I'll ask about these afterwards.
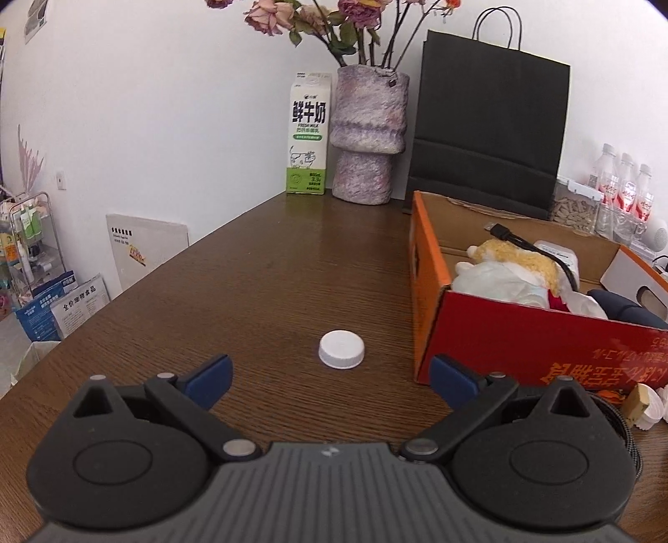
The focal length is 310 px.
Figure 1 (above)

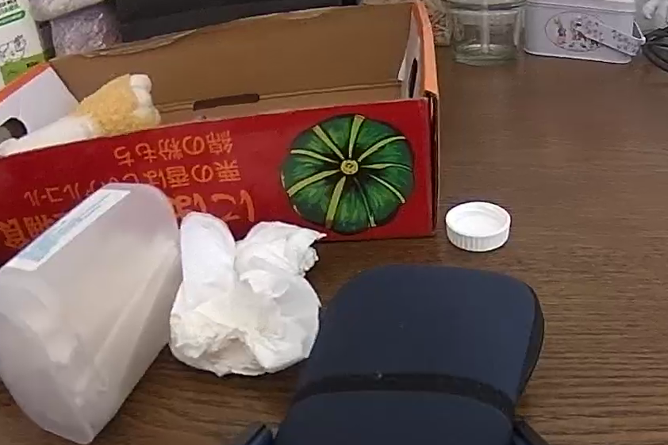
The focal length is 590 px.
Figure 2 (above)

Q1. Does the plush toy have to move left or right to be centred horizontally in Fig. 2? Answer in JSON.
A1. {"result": "right"}

